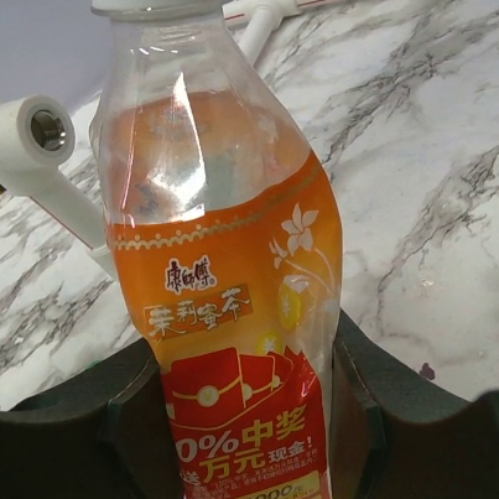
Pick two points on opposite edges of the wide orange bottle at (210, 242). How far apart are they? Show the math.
True size ≈ 5.4 cm
Edges: (115, 258), (340, 221)
Size in pixels = √((340 − 115)² + (258 − 221)²) = 228 px
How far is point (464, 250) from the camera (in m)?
0.29
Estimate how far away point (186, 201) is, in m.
0.10
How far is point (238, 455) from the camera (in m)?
0.10
